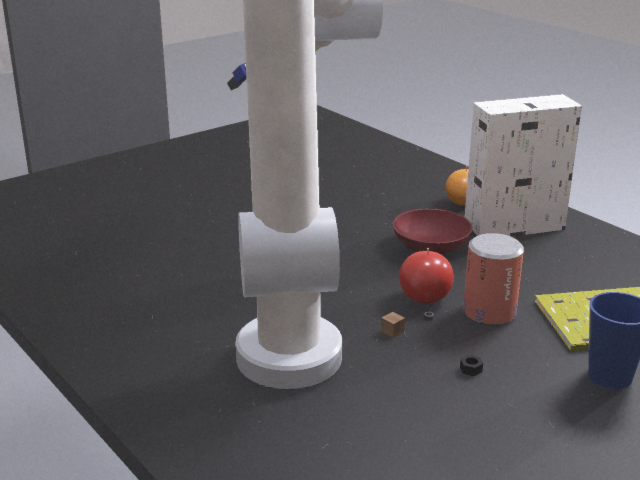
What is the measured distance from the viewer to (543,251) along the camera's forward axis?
1.46 m

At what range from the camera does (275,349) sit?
113.8 centimetres

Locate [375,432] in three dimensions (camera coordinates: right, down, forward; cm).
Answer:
(6.4, 22.3, 105.6)

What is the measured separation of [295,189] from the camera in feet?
3.47

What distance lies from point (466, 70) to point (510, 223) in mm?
4256

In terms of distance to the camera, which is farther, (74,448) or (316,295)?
(74,448)

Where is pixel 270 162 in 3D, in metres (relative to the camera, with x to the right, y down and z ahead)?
(-0.057, -0.089, 1.051)

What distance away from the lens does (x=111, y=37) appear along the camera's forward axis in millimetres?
3083

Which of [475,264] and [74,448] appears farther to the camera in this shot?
[74,448]

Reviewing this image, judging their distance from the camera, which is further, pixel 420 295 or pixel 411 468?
pixel 420 295

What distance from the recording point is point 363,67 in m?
5.64

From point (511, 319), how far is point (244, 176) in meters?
0.67

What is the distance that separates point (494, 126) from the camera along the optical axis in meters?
1.41

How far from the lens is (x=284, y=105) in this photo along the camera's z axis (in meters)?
1.03

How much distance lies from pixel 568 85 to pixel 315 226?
4.57 metres

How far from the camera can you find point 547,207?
1.50 m

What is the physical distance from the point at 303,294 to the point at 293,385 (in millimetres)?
115
